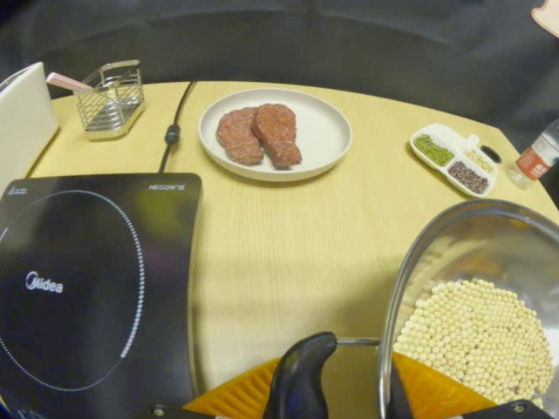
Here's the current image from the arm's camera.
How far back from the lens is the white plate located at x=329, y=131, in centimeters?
41.4 cm
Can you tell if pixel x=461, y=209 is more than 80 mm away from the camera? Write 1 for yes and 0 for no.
1
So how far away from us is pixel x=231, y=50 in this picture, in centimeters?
47.2 cm
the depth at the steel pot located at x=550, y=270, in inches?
6.5 in
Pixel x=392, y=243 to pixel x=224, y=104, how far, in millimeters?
340 mm
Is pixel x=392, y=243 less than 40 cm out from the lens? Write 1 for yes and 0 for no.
1
